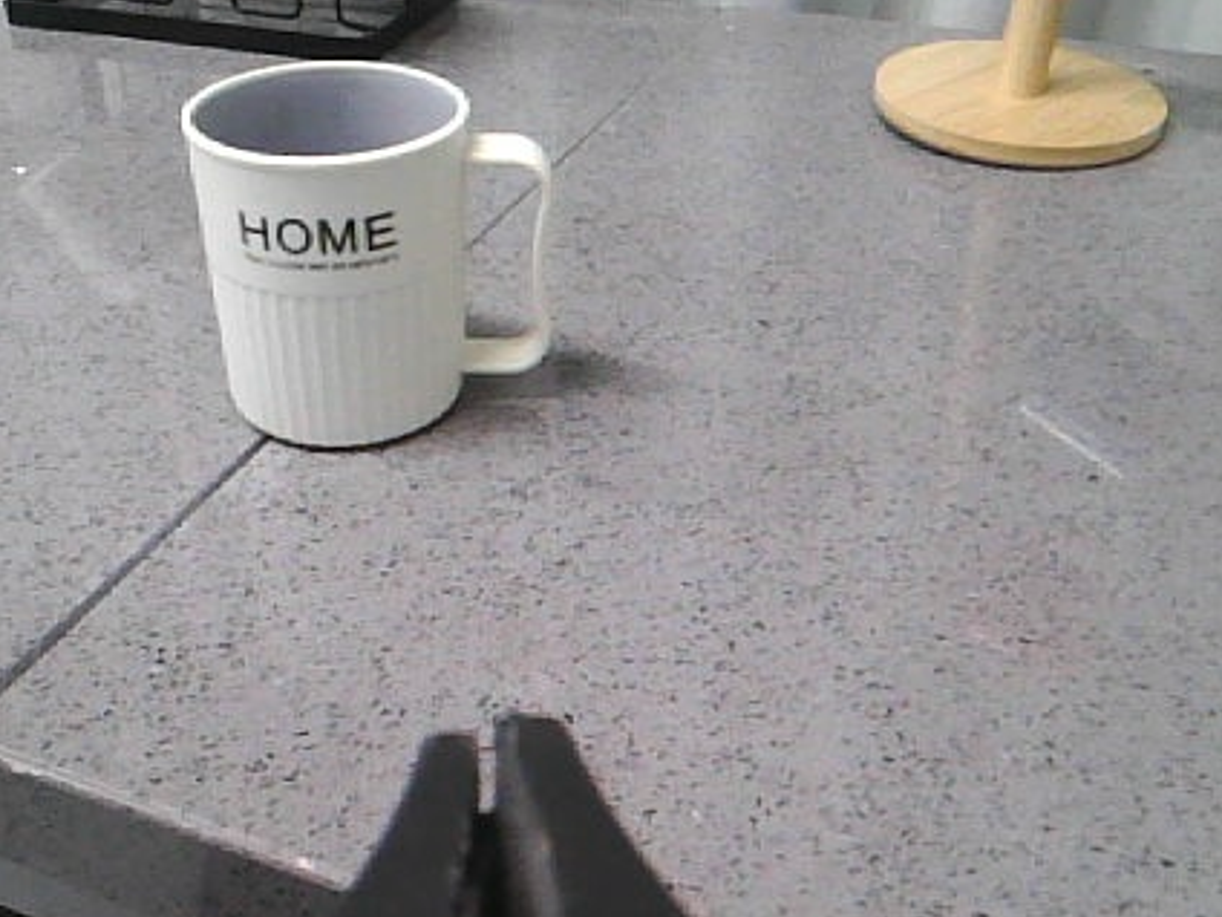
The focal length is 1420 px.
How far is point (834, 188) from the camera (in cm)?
59.5
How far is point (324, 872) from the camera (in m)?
0.30
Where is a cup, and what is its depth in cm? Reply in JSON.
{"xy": [332, 165], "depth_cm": 38.3}
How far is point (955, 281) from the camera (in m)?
0.52
